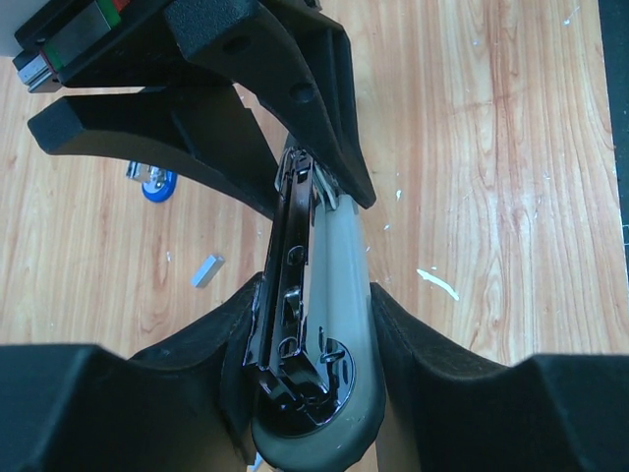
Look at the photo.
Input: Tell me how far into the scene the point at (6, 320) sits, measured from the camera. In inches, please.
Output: 16.8
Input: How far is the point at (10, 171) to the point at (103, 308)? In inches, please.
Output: 9.8
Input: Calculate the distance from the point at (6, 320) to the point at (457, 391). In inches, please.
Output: 21.2
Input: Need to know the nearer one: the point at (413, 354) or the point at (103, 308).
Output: point at (413, 354)
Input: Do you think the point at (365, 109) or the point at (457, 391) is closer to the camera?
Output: point at (457, 391)
